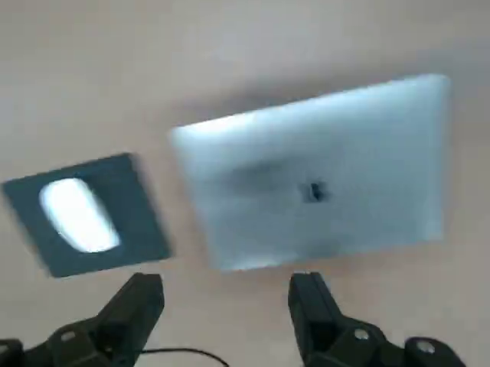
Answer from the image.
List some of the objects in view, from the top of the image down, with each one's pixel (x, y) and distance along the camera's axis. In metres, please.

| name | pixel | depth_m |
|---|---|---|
| silver laptop | [360, 170] | 0.356 |
| black mouse pad | [115, 180] | 0.386 |
| white computer mouse | [73, 209] | 0.403 |

